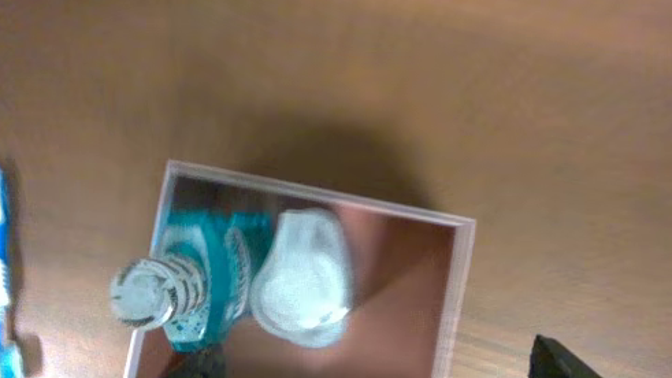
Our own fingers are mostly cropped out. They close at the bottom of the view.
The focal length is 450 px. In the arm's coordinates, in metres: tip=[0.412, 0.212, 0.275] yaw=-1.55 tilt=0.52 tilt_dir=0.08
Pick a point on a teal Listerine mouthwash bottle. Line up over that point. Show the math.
Teal Listerine mouthwash bottle: pixel (178, 291)
Where the gripper would land: (374, 279)
Gap right in the picture ≈ -0.084 m
Gap up in the picture ≈ 0.006 m, after correcting for the viewing angle (in raw pixels, the point is below the landing spot)
Picture right, in the arm's axes = (cos(yaw), sin(yaw)) = (cos(-1.55), sin(-1.55)) = (0.021, -1.000)
Picture up, in the arm's axes = (-sin(yaw), cos(yaw)) = (1.000, 0.021)
Move = gap right * picture right + gap up * picture up = -0.084 * (0.021, -1.000) + 0.006 * (1.000, 0.021) = (0.004, 0.084) m
Target = tip + move = (0.412, 0.212) + (0.004, 0.084) = (0.416, 0.296) m
Distance to move = sqrt(0.004^2 + 0.084^2) = 0.084 m
Lined up already (within 0.02 m)? 0.084 >= 0.02, so no
